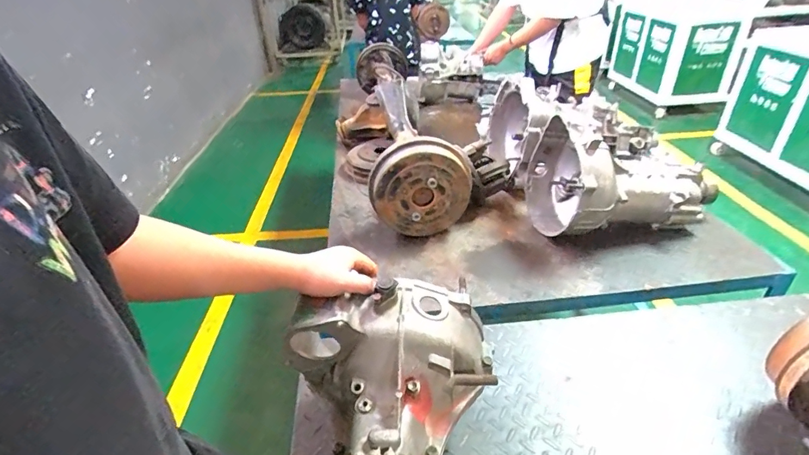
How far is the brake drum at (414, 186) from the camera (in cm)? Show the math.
Edges: (368, 186), (472, 186)
True span ≈ 27.6 cm
Span in pixels = 472 − 368 = 104 px
Focal length ≈ 420 px
Depth = focal length × true span / span in pixels = 420 × 27.6 / 104 = 111.5 cm
